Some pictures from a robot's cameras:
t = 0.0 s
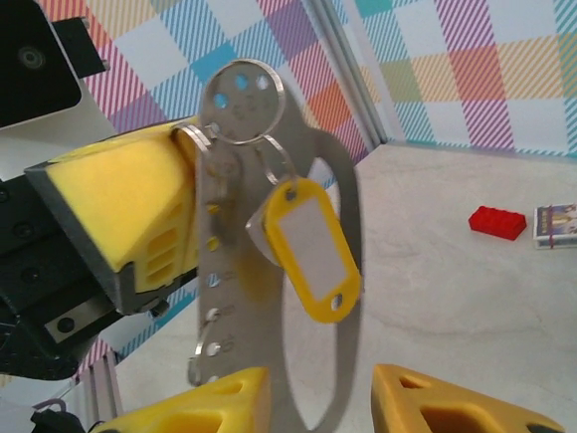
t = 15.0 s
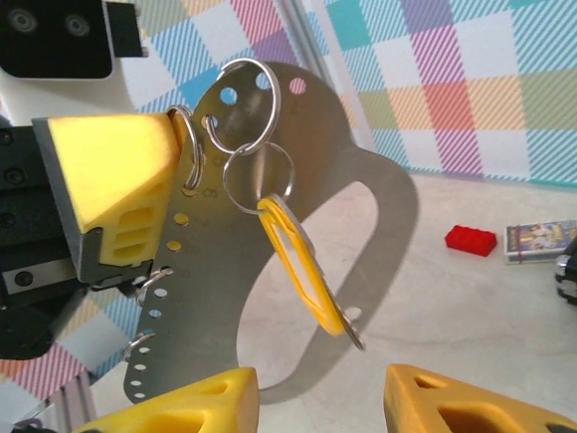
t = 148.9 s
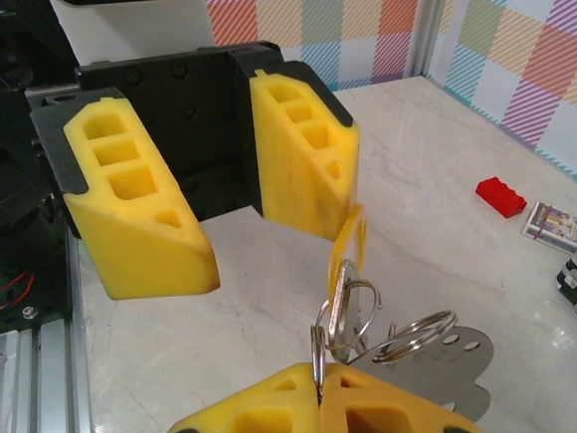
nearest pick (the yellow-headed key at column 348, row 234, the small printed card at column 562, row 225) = yellow-headed key
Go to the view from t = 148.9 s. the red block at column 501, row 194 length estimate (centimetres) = 6.8
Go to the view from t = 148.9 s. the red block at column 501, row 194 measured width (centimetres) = 3.7
